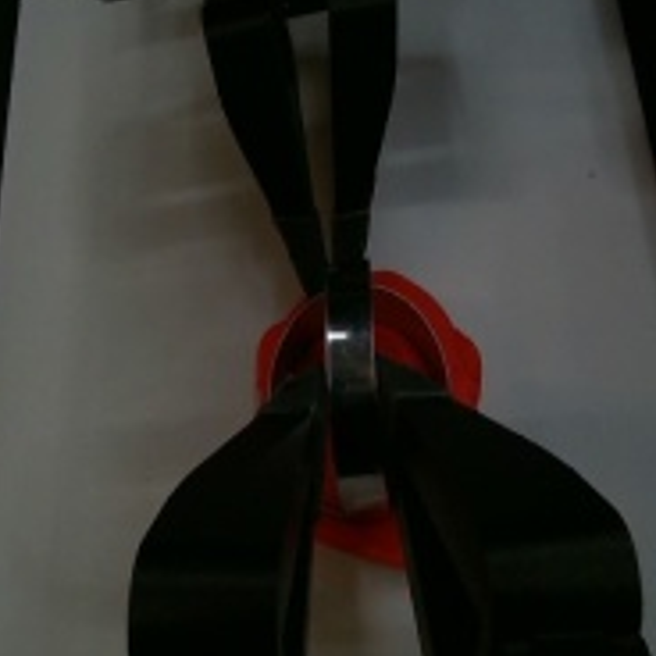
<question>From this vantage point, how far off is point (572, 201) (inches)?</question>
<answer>About 8 in</answer>
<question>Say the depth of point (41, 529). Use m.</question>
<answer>About 0.21 m</answer>
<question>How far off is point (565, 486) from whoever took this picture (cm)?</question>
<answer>About 8 cm</answer>
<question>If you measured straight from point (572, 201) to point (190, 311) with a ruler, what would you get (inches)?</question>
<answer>About 6 in</answer>
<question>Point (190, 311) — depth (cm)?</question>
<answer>About 22 cm</answer>
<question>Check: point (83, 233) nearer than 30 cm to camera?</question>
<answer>Yes</answer>
